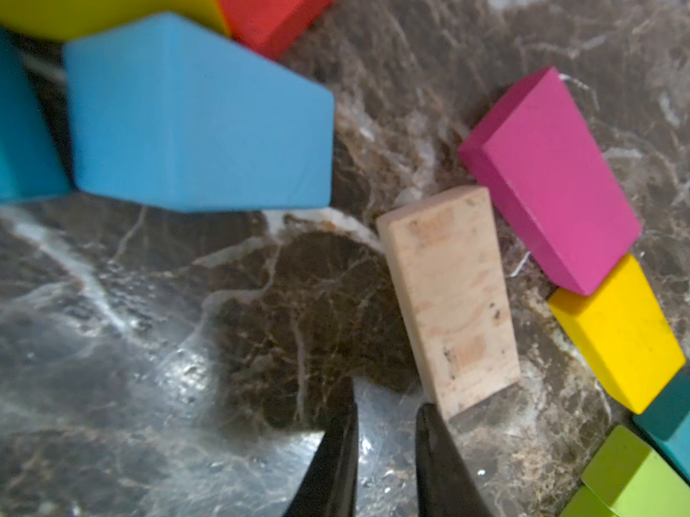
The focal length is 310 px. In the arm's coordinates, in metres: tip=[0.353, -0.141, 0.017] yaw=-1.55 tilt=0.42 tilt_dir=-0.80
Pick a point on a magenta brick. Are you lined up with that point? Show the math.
Magenta brick: at (552, 177)
Where the gripper would land: (379, 406)
Error right in the picture: about 0.046 m
Error up in the picture: about 0.069 m
Picture right, in the arm's axes = (cos(yaw), sin(yaw)) = (cos(-1.55), sin(-1.55)) = (0.021, -1.000)
Picture up, in the arm's axes = (-sin(yaw), cos(yaw)) = (1.000, 0.021)
Move = error right * picture right + error up * picture up = 0.046 * (0.021, -1.000) + 0.069 * (1.000, 0.021) = (0.070, -0.045) m
New position = tip + move = (0.353, -0.141) + (0.070, -0.045) = (0.423, -0.186) m
Distance to move = sqrt(0.070^2 + (-0.045)^2) = 0.083 m
Lined up (within 0.02 m)? 0.083 >= 0.02, so no
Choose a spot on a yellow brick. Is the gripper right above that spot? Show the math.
Yellow brick: at (619, 334)
Where the gripper would land: (379, 406)
Error right in the picture: about 0.083 m
Error up in the picture: about 0.019 m
Picture right, in the arm's axes = (cos(yaw), sin(yaw)) = (cos(-1.55), sin(-1.55)) = (0.021, -1.000)
Picture up, in the arm's axes = (-sin(yaw), cos(yaw)) = (1.000, 0.021)
Move = error right * picture right + error up * picture up = 0.083 * (0.021, -1.000) + 0.019 * (1.000, 0.021) = (0.021, -0.083) m
New position = tip + move = (0.353, -0.141) + (0.021, -0.083) = (0.374, -0.224) m
Distance to move = sqrt(0.021^2 + (-0.083)^2) = 0.086 m
Lined up (within 0.02 m)? 0.086 >= 0.02, so no
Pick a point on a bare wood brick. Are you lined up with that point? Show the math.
Bare wood brick: at (450, 302)
Where the gripper would land: (379, 406)
Error right in the picture: about 0.017 m
Error up in the picture: about 0.038 m
Picture right, in the arm's axes = (cos(yaw), sin(yaw)) = (cos(-1.55), sin(-1.55)) = (0.021, -1.000)
Picture up, in the arm's axes = (-sin(yaw), cos(yaw)) = (1.000, 0.021)
Move = error right * picture right + error up * picture up = 0.017 * (0.021, -1.000) + 0.038 * (1.000, 0.021) = (0.038, -0.016) m
New position = tip + move = (0.353, -0.141) + (0.038, -0.016) = (0.391, -0.157) m
Distance to move = sqrt(0.038^2 + (-0.016)^2) = 0.041 m
Lined up (within 0.02 m)? 0.041 >= 0.02, so no
